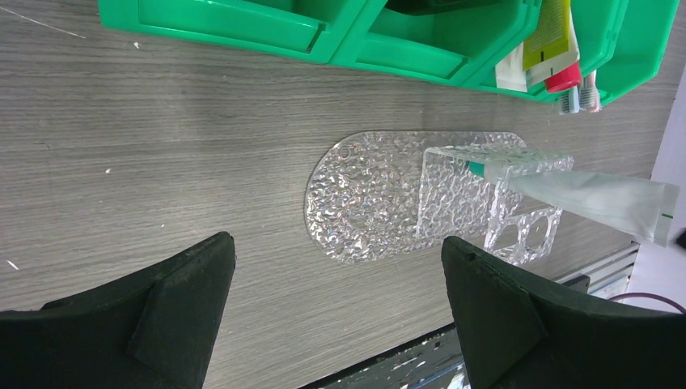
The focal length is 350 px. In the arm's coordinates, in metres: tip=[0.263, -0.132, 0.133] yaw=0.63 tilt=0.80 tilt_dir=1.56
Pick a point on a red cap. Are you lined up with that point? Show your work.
Red cap: pixel (565, 80)
Where the gripper would land, going straight down: (249, 184)
Error right in the picture ≈ 0.250 m
Error up in the picture ≈ 0.074 m
Picture right, in the arm's axes = (cos(yaw), sin(yaw)) = (cos(0.63), sin(0.63)) = (0.808, 0.589)
Picture up, in the arm's axes = (-sin(yaw), cos(yaw)) = (-0.589, 0.808)
Move = error right * picture right + error up * picture up = 0.250 * (0.808, 0.589) + 0.074 * (-0.589, 0.808) = (0.158, 0.207) m
Goal = tip + move = (0.263, -0.132) + (0.158, 0.207) = (0.421, 0.075) m
Length of the move = sqrt(0.158^2 + 0.207^2) = 0.260 m
Lined up (within 0.02 m)? 0.260 >= 0.02, so no
